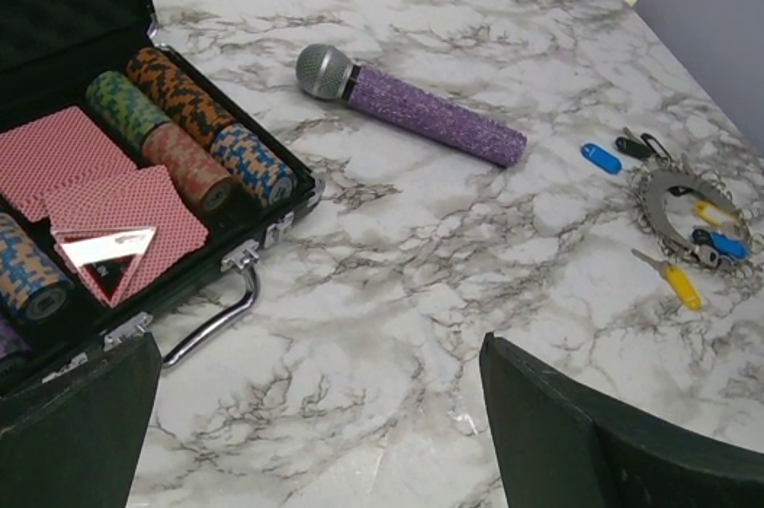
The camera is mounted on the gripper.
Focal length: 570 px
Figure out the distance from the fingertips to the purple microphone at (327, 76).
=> Approximately 44.3 centimetres.
